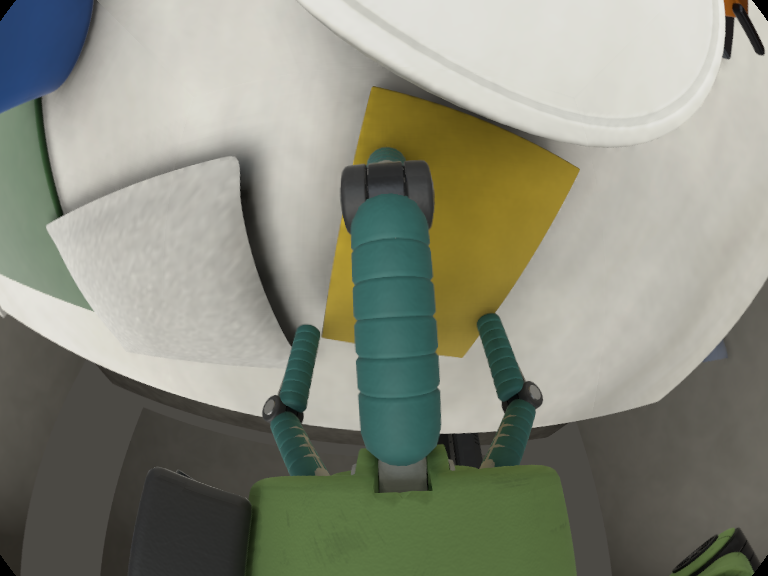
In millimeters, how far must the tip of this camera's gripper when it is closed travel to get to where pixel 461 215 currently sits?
45

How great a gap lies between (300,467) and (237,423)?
3.227m

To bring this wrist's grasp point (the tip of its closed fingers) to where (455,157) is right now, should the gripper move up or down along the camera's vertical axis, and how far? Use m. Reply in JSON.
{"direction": "up", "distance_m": 0.046}

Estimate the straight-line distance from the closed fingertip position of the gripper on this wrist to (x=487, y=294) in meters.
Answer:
0.048

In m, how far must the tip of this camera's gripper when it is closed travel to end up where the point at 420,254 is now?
0.089

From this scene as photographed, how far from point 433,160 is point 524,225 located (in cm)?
5.0

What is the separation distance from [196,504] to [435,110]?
0.122 m

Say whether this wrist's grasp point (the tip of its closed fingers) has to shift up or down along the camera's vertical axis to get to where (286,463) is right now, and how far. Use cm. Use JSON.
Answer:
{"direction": "down", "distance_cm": 6.8}

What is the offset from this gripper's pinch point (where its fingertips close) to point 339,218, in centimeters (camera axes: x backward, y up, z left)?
(-0.9, 3.5, 2.9)

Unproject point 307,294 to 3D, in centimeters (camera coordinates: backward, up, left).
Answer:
(-17.6, -0.4, 4.9)

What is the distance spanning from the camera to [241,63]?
86 mm

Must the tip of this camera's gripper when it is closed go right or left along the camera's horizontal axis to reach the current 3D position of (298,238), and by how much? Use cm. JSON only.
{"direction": "left", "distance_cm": 5.3}

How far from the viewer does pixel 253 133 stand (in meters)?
0.110

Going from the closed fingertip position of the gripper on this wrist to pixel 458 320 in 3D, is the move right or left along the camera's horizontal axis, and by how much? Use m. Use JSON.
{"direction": "right", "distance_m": 0.035}

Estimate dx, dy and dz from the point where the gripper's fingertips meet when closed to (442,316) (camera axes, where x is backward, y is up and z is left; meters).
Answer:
(-0.014, -0.016, -0.026)

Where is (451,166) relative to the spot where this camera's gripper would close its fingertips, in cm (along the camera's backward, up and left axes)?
(3.7, 4.4, -1.9)

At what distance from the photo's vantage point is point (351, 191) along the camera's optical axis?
46 millimetres

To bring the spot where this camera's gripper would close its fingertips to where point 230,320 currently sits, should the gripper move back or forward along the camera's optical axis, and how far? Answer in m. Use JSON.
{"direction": "forward", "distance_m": 0.020}

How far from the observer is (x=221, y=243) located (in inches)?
4.84

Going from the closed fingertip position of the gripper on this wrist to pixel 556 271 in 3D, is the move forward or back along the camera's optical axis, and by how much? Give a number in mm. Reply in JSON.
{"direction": "forward", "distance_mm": 32}
